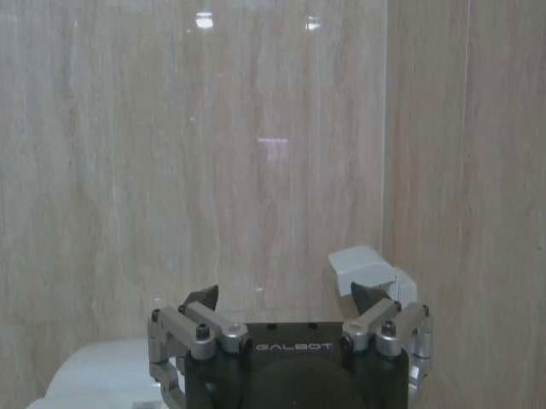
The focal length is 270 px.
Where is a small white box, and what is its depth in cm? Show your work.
Position in the image: (365, 269)
Edge pixels: (331, 267), (413, 280)
Apparent span = sqrt((413 - 331)^2 + (280 - 267)^2) = 83 px
Physical span ≈ 14.4 cm
Distance from the camera = focal length * physical span / apparent span = 270 * 14.4 / 83 = 46.8 cm
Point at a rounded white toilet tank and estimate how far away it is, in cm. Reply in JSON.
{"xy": [101, 370], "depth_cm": 45.2}
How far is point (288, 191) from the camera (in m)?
0.584
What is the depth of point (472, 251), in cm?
37.3
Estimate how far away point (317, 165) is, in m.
0.584
